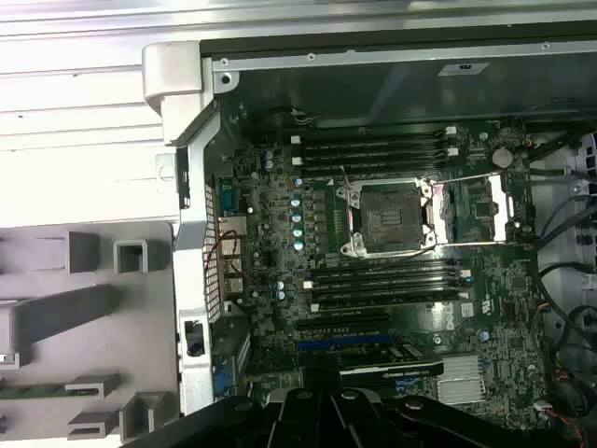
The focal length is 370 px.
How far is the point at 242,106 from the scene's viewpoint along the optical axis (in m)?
0.286

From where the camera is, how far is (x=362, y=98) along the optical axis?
0.950 feet

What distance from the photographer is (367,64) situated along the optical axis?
21.6cm

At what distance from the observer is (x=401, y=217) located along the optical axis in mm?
357

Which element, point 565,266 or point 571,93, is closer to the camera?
point 571,93

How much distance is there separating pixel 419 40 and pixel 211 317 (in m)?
0.224

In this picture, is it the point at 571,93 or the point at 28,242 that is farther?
the point at 28,242

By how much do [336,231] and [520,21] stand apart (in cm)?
30.3

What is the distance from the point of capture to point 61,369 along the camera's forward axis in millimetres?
360

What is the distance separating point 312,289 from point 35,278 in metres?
0.274

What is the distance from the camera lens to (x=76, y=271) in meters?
0.334

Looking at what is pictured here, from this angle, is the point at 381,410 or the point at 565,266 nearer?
the point at 381,410

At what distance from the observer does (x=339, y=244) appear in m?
0.357

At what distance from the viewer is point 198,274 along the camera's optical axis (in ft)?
0.668

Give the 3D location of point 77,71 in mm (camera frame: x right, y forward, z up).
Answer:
(-228, 378, 163)

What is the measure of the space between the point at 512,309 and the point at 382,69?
0.270 m

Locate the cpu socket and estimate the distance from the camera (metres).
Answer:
(386, 215), 0.358 metres

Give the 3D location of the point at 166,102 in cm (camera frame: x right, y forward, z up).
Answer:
(-7.6, 21.1, 7.3)
